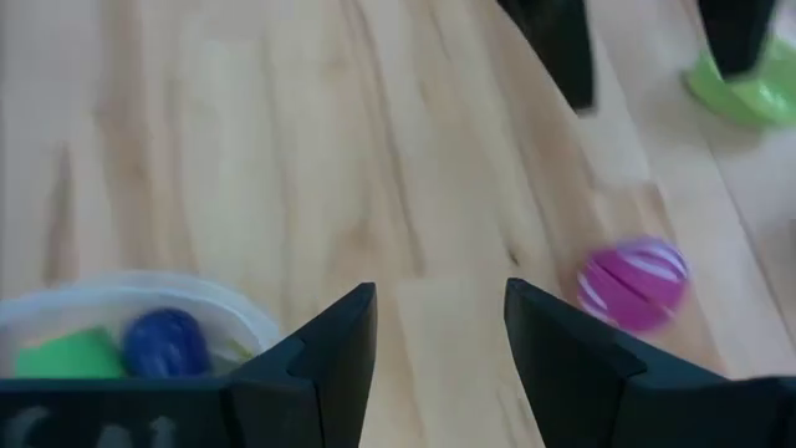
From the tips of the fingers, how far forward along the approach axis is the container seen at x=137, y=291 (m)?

0.061

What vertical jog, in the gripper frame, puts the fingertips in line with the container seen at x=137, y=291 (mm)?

down by 32

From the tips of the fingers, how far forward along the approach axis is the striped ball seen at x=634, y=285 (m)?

0.072

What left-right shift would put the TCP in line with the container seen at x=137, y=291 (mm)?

left by 128

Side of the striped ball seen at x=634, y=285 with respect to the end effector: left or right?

right

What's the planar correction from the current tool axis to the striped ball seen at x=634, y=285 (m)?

right by 0.099 / down by 0.034

